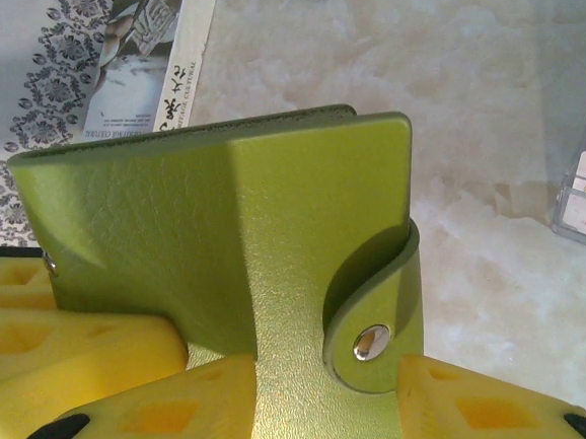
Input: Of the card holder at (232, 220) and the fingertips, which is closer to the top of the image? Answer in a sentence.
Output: The card holder at (232, 220) is closer to the top edge than the fingertips.
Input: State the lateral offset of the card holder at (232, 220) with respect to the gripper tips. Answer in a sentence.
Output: The TCP must translate sideways to align with the card holder at (232, 220), by 19 mm to the left.
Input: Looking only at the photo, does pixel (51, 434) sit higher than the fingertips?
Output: No.
